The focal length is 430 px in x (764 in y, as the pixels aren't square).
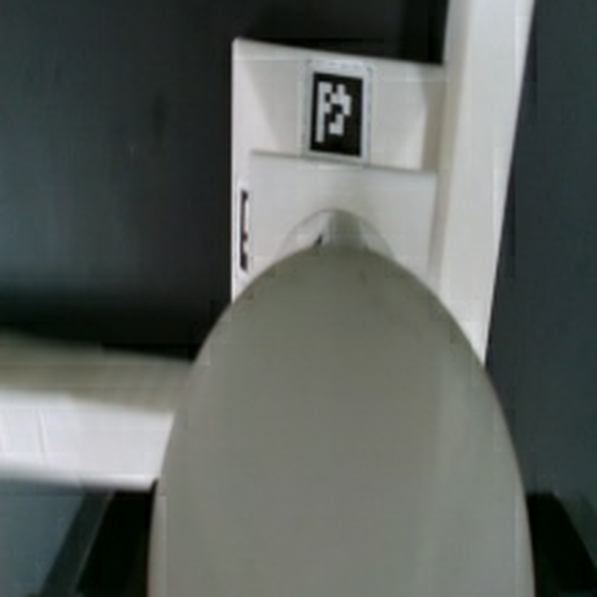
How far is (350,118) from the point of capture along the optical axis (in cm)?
17.1

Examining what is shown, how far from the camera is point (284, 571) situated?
6.3cm

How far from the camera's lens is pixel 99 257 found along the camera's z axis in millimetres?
206

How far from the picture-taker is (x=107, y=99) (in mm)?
192

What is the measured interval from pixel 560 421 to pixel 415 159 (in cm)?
10.9

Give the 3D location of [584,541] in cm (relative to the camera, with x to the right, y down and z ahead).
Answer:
(5.3, 2.5, 7.9)

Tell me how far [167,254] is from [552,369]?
185 mm

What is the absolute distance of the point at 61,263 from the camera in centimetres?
20.8

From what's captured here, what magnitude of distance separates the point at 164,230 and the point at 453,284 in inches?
5.07

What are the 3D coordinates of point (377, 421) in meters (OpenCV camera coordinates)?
(0.012, 0.011, 0.067)

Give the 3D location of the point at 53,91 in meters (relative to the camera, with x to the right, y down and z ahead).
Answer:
(-0.109, -0.052, 0.192)

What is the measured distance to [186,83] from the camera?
0.619 feet

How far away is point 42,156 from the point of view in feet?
0.651

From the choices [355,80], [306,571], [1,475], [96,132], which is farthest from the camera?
[1,475]

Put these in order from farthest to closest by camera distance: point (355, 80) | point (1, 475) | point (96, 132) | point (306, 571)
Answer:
point (1, 475) > point (96, 132) > point (355, 80) > point (306, 571)

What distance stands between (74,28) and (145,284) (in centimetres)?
6.9

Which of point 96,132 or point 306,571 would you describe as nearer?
point 306,571

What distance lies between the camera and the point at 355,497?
65 mm

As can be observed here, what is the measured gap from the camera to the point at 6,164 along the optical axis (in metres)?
0.200

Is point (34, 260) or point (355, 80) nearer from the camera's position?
point (355, 80)

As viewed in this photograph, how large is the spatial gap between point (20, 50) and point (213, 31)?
86mm

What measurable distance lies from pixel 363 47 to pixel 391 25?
1.2 centimetres

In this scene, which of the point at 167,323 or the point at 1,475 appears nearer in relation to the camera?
the point at 167,323
